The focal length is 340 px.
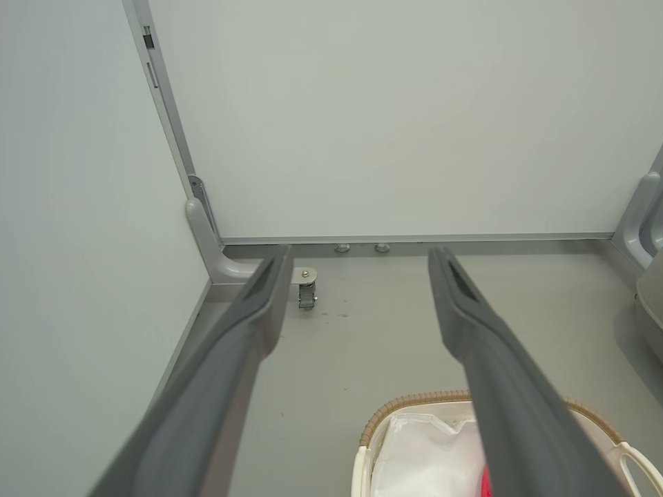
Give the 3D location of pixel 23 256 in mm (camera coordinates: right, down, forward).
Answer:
(-261, 7, 292)

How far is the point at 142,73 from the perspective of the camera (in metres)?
0.449

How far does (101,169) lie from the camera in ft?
1.254

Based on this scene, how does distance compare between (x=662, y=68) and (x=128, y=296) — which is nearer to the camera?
(x=128, y=296)

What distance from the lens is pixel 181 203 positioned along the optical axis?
563 mm

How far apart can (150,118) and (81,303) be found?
264 millimetres

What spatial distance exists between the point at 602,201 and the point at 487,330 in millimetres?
847

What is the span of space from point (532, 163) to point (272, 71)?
52.7cm

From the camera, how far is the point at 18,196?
28.6 centimetres

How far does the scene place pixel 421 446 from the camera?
16.28 inches

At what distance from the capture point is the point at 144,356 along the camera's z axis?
18.39 inches

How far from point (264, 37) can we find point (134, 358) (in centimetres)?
50.6

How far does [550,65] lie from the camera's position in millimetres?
535

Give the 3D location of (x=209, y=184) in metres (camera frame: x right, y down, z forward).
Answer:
(-0.244, -0.131, 0.693)

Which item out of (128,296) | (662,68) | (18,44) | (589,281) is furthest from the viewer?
(589,281)

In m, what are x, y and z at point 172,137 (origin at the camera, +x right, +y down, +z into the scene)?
(-0.246, -0.175, 0.530)

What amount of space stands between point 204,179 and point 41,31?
393 mm

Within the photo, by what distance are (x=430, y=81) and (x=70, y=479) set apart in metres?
0.708

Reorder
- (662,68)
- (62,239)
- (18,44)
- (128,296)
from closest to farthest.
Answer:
(18,44) → (62,239) → (128,296) → (662,68)

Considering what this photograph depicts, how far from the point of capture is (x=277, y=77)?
56.3 centimetres

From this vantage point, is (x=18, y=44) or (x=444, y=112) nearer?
(x=18, y=44)

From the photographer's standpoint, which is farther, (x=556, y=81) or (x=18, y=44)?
(x=556, y=81)

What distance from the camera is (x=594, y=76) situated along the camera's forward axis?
1.776ft
